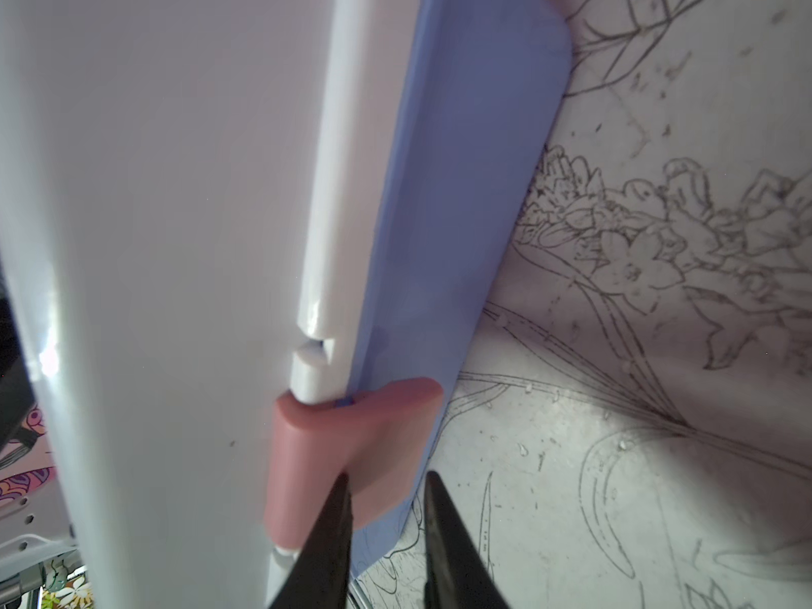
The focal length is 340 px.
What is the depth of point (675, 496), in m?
0.10
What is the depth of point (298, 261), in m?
0.07
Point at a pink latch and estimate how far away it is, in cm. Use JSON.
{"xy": [355, 437], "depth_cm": 9.0}
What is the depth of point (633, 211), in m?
0.10
